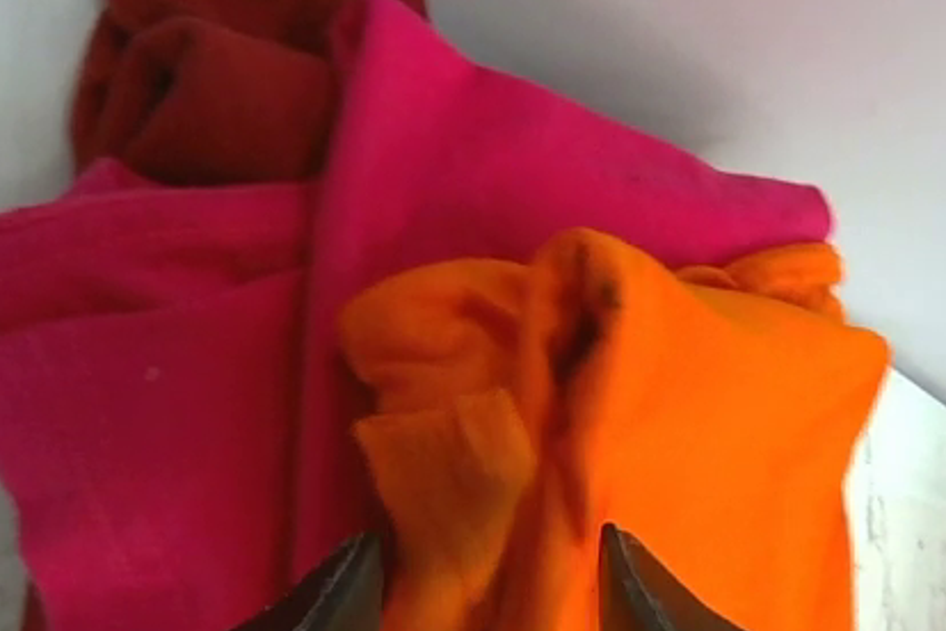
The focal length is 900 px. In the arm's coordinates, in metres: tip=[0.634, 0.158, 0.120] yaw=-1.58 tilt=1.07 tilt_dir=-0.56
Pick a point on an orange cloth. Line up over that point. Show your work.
Orange cloth: at (574, 392)
Spot straight below the gripper: (444, 537)
Gap right in the picture ≈ 0.017 m
Gap up in the picture ≈ 0.025 m
Picture right, in the arm's axes = (cos(yaw), sin(yaw)) = (cos(-1.58), sin(-1.58)) = (-0.009, -1.000)
Picture up, in the arm's axes = (-sin(yaw), cos(yaw)) = (1.000, -0.009)
Move = gap right × picture right + gap up × picture up = 0.017 × (-0.009, -1.000) + 0.025 × (1.000, -0.009) = (0.025, -0.017) m
Target = tip + move = (0.634, 0.158) + (0.025, -0.017) = (0.659, 0.141) m
Length of the move = √(0.025² + (-0.017)²) = 0.030 m
Lined up before the move (within 0.02 m)? 0.030 ≥ 0.02, so no
